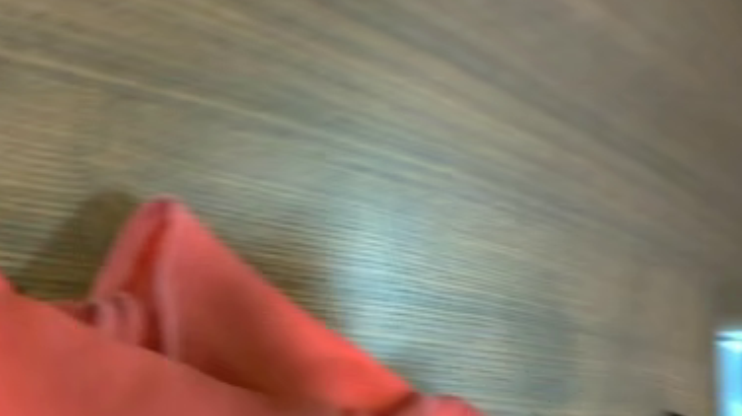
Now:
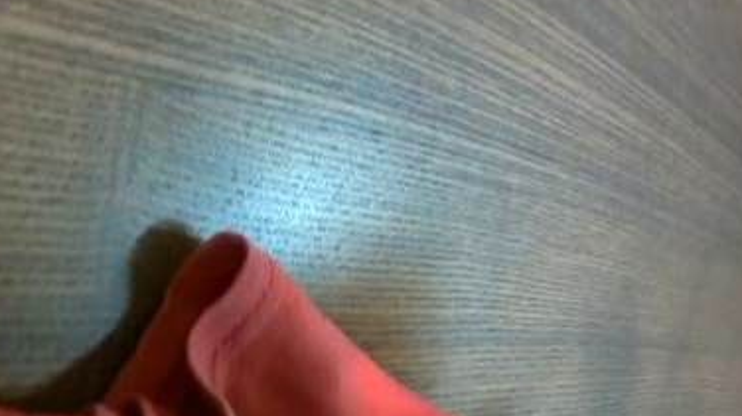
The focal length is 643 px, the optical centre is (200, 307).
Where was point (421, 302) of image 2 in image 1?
[332, 258]
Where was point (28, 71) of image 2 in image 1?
[41, 85]
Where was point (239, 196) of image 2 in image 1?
[179, 167]
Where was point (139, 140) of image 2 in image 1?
[109, 128]
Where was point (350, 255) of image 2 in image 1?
[267, 216]
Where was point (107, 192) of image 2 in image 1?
[89, 157]
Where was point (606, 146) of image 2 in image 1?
[503, 157]
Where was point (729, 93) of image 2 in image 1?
[636, 122]
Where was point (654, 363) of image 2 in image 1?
[592, 349]
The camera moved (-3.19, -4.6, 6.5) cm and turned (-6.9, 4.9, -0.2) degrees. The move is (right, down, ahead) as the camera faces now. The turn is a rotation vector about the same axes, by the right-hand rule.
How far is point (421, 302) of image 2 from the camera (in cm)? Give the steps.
Same point in image 1: (332, 258)
Lens distortion: small
With the camera's turn undone = (332, 258) rotated by (6.9, -4.9, 0.2) degrees = (277, 181)
Shift in x = 277 - 421 = -144 px
Pixels from centre = 277 - 200 = 77 px
Depth = (focal length × move right - pixels from centre × move ahead) / shift = (643 × (-3.19) - 77 × 6.5) / (-144) = (-2051.17 - 500.5) / (-144) = -2551.67 / (-144) = 17.7 cm
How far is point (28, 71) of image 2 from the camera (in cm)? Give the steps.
Same point in image 1: (41, 85)
Lens distortion: small
With the camera's turn undone = (41, 85) rotated by (6.9, -4.9, 0.2) degrees = (-28, -14)
Shift in y = -14 - 71 = -85 px
Pixels from centre = -14 - 307 = -321 px
Depth = (focal length × move down - pixels from centre × move ahead) / shift = (643 × (-4.6) - (-321) × 6.5) / (-85) = (-2957.8 - (-2086.5)) / (-85) = -871.3 / (-85) = 10.3 cm
